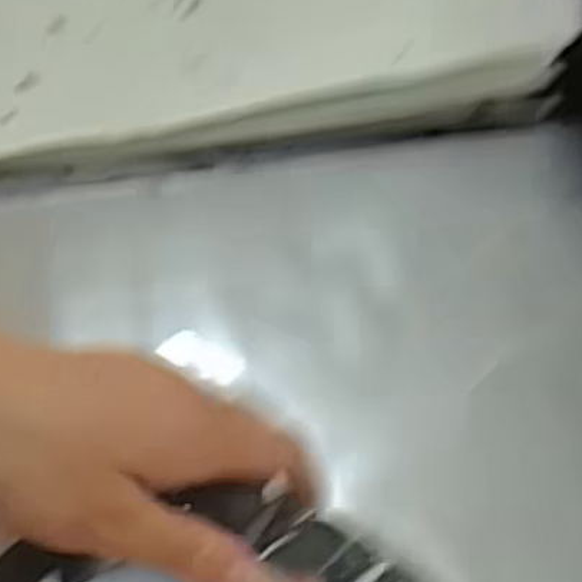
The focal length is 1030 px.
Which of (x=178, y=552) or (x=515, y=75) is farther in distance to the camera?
(x=515, y=75)

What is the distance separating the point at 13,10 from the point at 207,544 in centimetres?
29.4

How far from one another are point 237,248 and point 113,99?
0.097 metres

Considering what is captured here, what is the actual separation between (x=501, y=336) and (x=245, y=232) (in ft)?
0.376

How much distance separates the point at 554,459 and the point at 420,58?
0.186 meters

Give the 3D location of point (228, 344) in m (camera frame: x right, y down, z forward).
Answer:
(-0.027, 0.023, 0.444)

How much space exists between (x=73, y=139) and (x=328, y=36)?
0.125m

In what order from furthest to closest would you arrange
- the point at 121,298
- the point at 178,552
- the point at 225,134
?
1. the point at 225,134
2. the point at 121,298
3. the point at 178,552

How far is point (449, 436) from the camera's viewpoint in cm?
45.0

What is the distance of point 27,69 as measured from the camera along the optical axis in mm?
481

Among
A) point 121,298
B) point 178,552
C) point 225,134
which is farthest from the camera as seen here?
point 225,134

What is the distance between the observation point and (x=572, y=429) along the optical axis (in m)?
0.441

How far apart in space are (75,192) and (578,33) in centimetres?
22.9

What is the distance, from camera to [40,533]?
0.299 meters

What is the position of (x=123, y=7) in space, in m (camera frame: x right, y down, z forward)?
(-0.080, -0.135, 0.500)

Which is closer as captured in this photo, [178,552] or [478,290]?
[178,552]

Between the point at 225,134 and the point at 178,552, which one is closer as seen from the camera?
the point at 178,552

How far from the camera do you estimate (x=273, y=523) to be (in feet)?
1.123

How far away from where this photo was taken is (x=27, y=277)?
43.0cm

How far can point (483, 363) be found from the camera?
444 millimetres

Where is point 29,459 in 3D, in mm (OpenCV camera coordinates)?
(-76, 49, 294)

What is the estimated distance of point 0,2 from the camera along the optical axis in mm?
491

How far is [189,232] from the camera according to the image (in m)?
0.441
